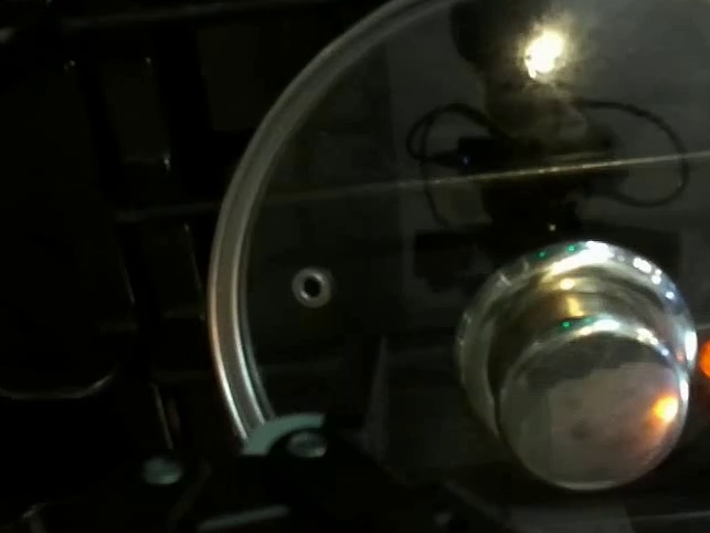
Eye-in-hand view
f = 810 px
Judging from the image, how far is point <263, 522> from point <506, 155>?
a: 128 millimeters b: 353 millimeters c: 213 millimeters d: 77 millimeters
a
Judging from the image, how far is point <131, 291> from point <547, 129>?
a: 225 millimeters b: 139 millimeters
b
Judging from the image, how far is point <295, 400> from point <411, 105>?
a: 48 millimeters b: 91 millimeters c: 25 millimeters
b
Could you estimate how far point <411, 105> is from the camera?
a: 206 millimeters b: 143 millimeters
a
